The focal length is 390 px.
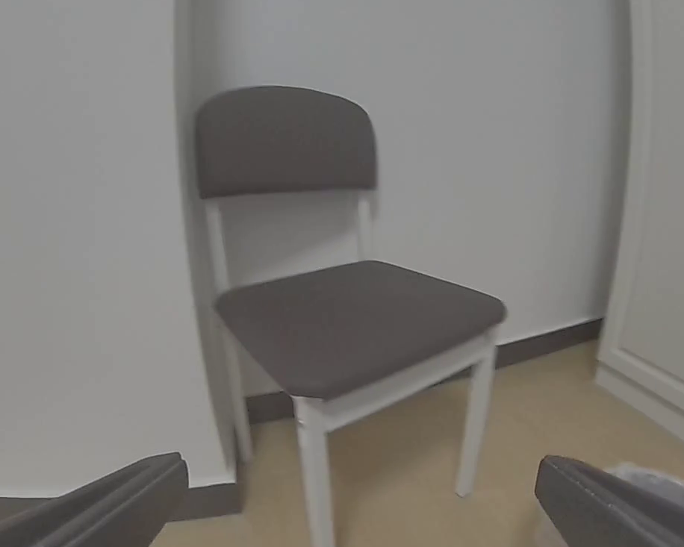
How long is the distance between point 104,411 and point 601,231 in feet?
4.814

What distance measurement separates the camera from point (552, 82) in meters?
0.940

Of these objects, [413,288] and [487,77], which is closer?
[413,288]

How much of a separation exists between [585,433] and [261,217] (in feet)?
3.159

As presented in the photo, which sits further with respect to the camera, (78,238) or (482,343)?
(482,343)

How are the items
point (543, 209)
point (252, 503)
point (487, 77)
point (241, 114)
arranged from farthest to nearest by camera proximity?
point (543, 209), point (487, 77), point (252, 503), point (241, 114)

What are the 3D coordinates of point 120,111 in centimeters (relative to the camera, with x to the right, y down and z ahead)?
(-30.4, -22.0, 46.4)

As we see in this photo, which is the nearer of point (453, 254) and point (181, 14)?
point (181, 14)

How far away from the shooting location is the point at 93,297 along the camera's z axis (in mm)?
523

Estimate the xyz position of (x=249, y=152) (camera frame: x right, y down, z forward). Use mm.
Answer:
(-166, -217, 669)

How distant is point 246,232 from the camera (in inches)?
32.28

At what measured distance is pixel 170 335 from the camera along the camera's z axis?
572 mm

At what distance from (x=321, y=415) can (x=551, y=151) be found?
3.274ft

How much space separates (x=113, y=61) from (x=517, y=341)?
125.3cm

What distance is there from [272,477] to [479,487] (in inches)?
17.83

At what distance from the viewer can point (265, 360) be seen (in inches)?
18.21

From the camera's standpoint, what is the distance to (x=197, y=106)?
0.723 metres

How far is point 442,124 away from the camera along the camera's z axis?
0.891 meters

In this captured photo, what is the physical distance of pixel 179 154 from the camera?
520 mm

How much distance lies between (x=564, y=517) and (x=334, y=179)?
0.743m

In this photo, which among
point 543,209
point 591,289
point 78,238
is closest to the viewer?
point 78,238

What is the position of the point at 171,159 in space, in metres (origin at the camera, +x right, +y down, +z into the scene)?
(-0.238, -0.159, 0.502)

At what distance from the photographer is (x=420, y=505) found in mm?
704
